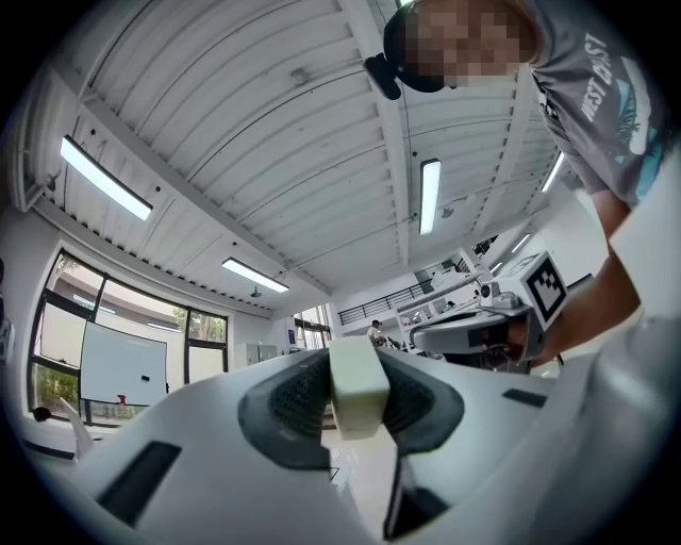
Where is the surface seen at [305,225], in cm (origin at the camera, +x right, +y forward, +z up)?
(-48.8, 204.3, 61.2)

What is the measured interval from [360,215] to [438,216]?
1.49 metres

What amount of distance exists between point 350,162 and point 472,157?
1.75m

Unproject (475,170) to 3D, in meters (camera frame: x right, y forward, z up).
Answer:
(1.968, 1.737, 1.498)

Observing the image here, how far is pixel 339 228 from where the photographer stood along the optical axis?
2255 millimetres

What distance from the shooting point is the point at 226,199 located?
1402 mm

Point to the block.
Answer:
(354, 384)

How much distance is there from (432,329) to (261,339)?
14.729 feet

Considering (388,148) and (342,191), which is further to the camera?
(342,191)

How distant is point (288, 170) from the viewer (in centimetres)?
137.6

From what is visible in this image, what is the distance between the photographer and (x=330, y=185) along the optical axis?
163.8 cm

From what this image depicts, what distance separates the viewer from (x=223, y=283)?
265.2 centimetres

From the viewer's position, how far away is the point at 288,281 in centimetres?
314.5

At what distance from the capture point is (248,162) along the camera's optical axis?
1178 millimetres

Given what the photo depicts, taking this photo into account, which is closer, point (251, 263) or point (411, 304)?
point (251, 263)

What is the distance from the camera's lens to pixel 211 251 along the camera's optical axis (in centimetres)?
191.8

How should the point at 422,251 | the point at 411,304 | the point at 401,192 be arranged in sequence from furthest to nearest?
the point at 422,251, the point at 411,304, the point at 401,192

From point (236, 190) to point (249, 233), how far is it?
60.7cm
